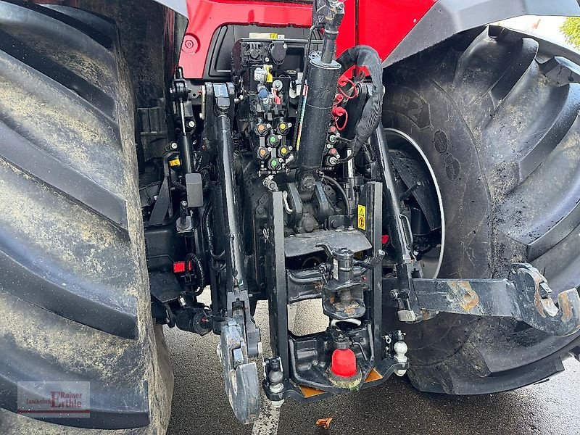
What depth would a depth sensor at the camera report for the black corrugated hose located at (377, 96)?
2.32m

